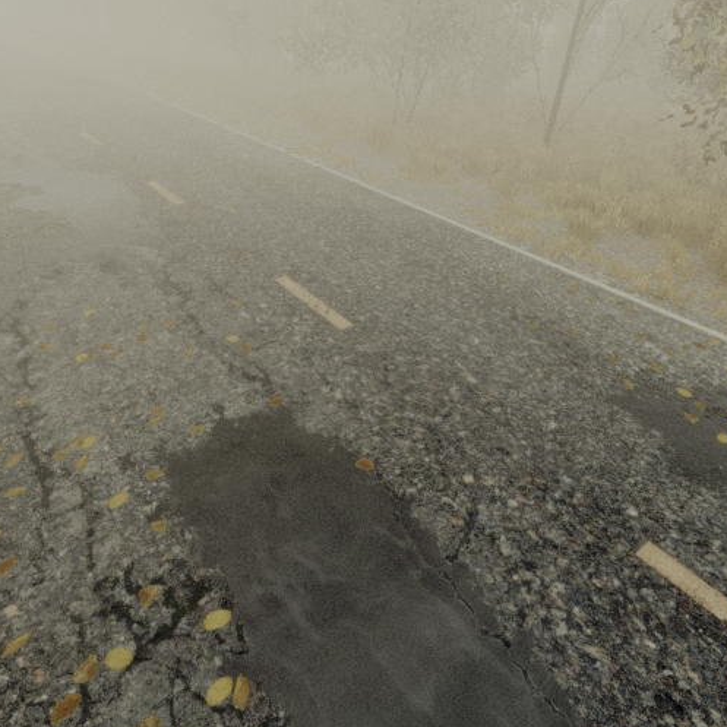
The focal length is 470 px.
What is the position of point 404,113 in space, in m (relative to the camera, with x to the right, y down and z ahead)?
(1.31, -7.63, 14.81)

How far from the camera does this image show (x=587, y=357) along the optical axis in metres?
4.87

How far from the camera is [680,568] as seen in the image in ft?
9.49

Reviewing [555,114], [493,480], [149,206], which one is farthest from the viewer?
[555,114]

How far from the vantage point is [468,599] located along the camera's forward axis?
278cm

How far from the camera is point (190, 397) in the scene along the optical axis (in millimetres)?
4386

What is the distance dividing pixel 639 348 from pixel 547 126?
1053cm

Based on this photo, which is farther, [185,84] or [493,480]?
[185,84]

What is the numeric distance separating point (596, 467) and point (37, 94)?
2107 cm

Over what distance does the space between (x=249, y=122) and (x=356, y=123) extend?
3352 millimetres

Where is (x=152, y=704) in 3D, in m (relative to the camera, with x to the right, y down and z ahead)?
(-1.11, 1.81, 2.44)

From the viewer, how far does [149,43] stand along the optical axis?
3492cm

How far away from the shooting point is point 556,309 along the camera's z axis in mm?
5749

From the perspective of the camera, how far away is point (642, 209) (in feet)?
27.7

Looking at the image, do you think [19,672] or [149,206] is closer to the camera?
[19,672]

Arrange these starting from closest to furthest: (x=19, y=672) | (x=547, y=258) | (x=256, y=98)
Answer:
(x=19, y=672) < (x=547, y=258) < (x=256, y=98)

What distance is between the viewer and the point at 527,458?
369cm

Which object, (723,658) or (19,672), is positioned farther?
(19,672)

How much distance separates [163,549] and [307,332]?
268 centimetres

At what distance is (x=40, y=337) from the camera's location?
17.2ft

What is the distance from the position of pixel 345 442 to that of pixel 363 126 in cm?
1389

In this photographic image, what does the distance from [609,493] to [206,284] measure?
5.09m

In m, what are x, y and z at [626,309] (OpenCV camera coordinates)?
(3.34, -0.68, 5.78)
